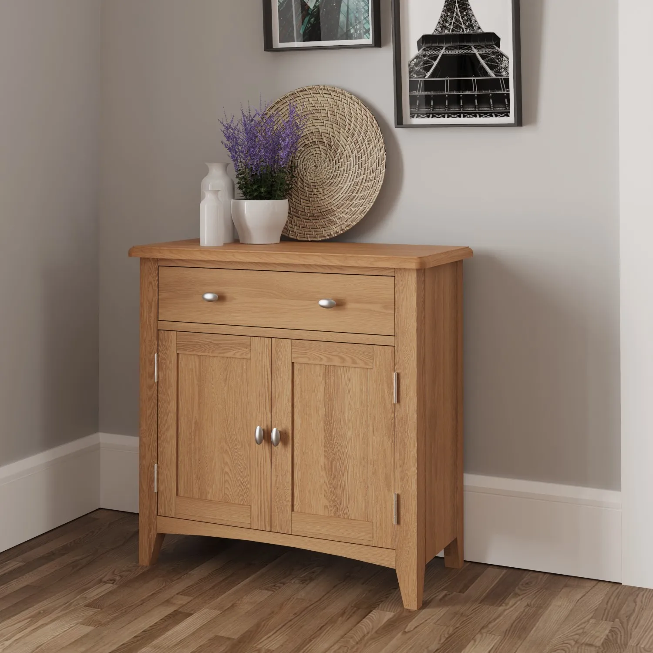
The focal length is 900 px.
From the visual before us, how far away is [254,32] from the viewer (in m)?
2.76

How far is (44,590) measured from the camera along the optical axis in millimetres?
2404

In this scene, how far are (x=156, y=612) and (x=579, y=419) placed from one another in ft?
4.06

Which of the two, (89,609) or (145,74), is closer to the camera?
(89,609)

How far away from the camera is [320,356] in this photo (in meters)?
2.33

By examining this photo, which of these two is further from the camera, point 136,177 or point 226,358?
point 136,177

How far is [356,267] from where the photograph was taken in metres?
2.26

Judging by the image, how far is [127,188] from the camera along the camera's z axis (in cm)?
298

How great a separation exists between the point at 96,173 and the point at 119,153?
4.2 inches

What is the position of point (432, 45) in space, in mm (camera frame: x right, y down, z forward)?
(298, -786, 2516)

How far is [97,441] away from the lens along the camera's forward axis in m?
3.08

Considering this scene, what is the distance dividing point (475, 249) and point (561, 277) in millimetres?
256

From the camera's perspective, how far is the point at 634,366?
2.38 meters

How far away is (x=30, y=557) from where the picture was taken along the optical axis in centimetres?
263

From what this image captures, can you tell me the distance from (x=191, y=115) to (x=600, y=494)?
1.69 meters

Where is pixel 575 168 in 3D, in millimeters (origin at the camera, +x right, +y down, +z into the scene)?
(672, -426, 2426)

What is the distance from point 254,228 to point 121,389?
0.88 meters

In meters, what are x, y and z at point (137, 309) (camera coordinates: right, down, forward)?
(-0.63, -0.06, 2.99)

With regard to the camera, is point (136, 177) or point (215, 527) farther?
point (136, 177)

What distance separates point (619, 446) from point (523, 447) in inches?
10.3

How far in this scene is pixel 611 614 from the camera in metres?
2.26
